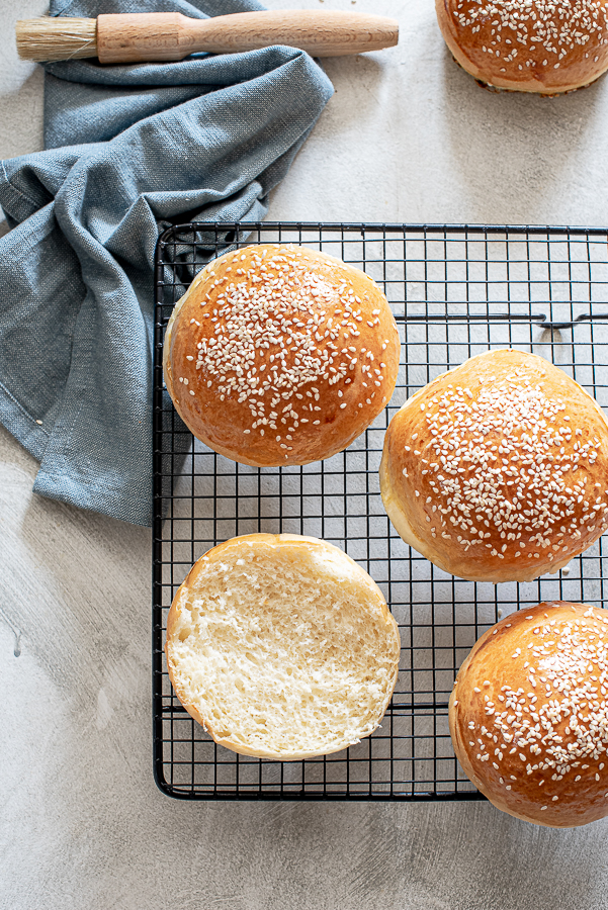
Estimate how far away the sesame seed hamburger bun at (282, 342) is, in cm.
70.5
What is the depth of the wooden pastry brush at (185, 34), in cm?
76.6
